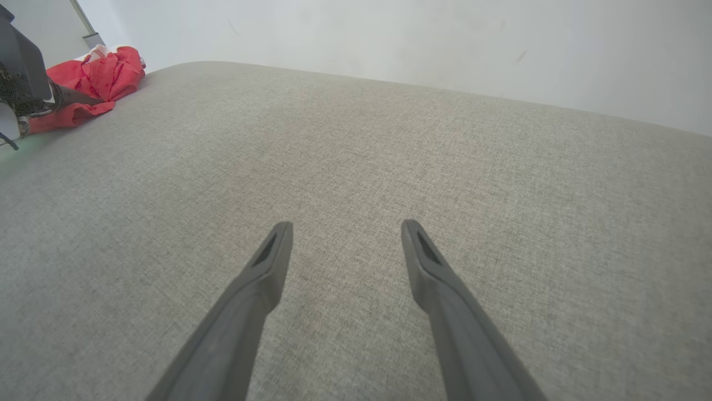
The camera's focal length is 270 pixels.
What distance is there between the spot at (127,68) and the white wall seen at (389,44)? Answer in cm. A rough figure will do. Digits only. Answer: 38
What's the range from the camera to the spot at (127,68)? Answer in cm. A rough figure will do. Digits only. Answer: 36
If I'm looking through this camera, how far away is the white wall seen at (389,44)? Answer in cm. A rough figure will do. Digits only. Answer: 44
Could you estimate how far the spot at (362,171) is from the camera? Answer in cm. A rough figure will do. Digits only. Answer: 18
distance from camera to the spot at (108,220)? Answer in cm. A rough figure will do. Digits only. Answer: 17
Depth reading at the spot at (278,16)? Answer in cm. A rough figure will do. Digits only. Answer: 52
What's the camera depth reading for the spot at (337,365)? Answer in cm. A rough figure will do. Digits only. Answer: 10
